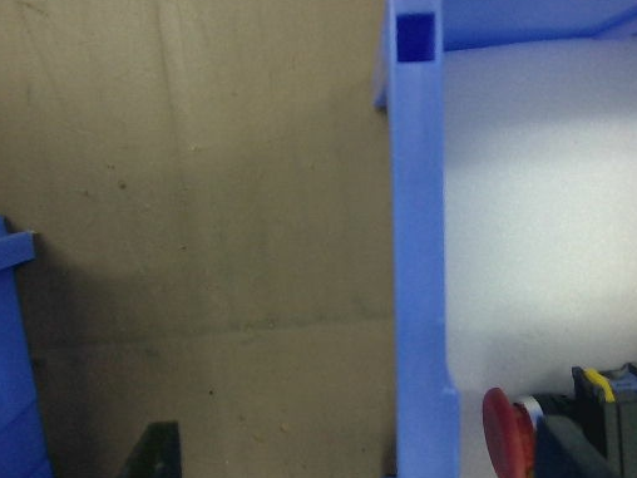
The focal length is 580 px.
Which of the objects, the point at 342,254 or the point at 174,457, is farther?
the point at 342,254

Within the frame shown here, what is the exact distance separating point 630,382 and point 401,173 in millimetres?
185

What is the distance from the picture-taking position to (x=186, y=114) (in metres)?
0.268

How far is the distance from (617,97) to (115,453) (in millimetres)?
294

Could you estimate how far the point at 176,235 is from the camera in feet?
0.910

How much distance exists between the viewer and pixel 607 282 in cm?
26.8

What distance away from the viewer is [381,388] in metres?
0.283

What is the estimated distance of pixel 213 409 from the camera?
290mm

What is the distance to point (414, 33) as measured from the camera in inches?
5.12

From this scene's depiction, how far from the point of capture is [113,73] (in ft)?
0.877

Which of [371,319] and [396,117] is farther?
[371,319]

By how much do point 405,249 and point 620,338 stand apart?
18.5cm

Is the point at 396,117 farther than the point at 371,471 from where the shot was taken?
No

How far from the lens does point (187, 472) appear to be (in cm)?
29.7

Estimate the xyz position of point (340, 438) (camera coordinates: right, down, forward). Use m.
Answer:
(0.011, 0.098, 0.288)

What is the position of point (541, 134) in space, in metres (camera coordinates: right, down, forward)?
(0.099, -0.047, 0.258)

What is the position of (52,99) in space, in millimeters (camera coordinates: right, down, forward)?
(-126, -66, 271)

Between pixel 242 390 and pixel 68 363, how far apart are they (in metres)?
0.089

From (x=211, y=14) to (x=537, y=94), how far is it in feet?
0.494

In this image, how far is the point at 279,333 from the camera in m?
0.282
